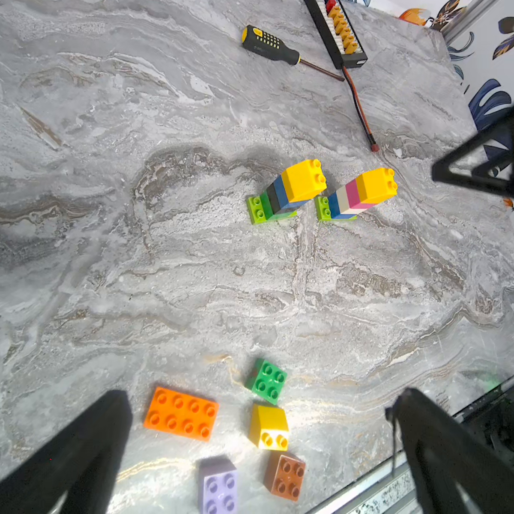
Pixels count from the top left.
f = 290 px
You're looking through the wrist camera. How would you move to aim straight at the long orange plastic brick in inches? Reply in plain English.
Pointing the fingers straight at the long orange plastic brick calls for a shift of 3 inches to the left and 7 inches down.

